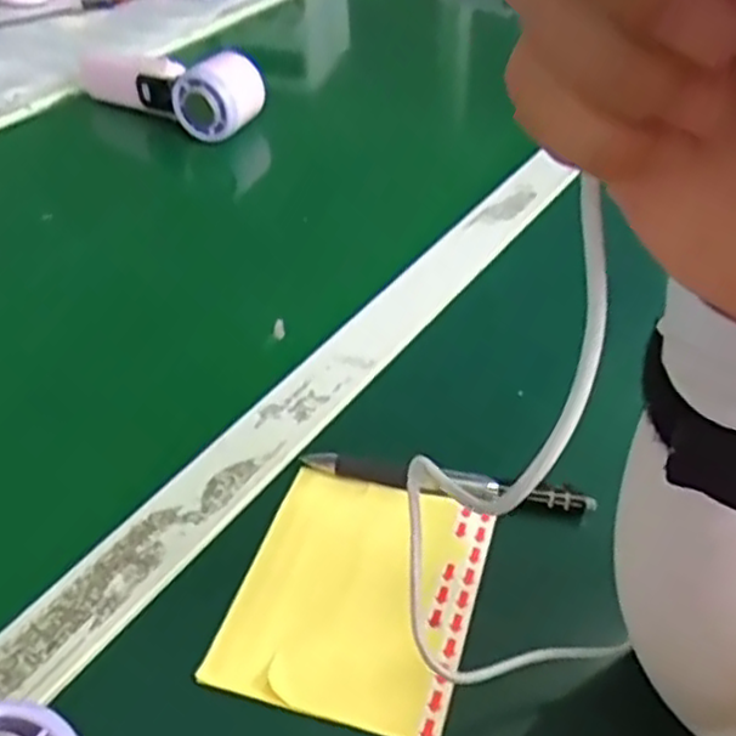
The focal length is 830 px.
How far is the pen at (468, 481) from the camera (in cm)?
40.5
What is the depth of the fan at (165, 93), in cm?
70.7
